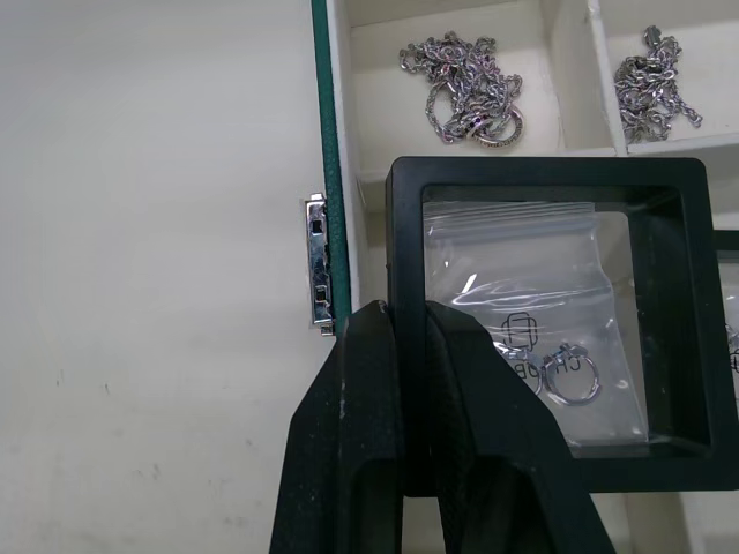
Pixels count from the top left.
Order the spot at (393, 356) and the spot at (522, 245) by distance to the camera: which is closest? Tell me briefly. The spot at (393, 356), by the look of it.
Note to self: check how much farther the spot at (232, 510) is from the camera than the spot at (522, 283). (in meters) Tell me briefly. Roughly 0.050m.
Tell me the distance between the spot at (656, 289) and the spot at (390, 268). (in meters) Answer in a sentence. That's roughly 0.062m.
